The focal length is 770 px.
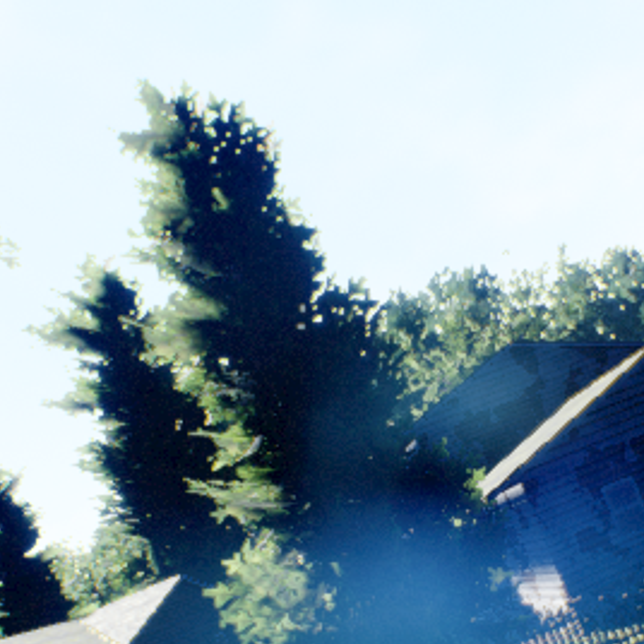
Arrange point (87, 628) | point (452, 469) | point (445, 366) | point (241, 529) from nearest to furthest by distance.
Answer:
point (452, 469)
point (87, 628)
point (241, 529)
point (445, 366)

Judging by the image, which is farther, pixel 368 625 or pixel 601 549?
pixel 601 549

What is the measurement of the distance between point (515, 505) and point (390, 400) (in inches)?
211

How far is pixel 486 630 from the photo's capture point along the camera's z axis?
17.0m

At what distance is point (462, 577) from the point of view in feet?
53.1

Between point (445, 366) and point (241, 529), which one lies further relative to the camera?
point (445, 366)

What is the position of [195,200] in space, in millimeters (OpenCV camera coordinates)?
(-2689, -2512, 19200)

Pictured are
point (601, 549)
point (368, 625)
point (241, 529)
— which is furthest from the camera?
point (241, 529)

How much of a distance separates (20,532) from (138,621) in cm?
1840

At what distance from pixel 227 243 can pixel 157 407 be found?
2779 centimetres

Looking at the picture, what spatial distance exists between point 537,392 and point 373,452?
15.8 metres

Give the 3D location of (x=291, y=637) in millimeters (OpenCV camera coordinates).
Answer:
(-667, 6706, 15631)

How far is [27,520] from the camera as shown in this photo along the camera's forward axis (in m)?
47.2

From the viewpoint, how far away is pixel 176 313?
61.3ft

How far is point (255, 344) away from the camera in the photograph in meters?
17.8

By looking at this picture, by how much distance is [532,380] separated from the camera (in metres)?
31.2

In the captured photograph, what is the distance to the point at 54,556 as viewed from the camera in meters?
47.7

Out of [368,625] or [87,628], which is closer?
[368,625]

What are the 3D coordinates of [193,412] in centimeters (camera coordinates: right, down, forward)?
(-691, 535, 4443)

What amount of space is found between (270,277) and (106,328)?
27.7 metres

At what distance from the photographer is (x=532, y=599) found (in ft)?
71.7

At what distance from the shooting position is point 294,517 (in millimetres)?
16612

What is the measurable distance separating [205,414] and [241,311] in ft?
97.5
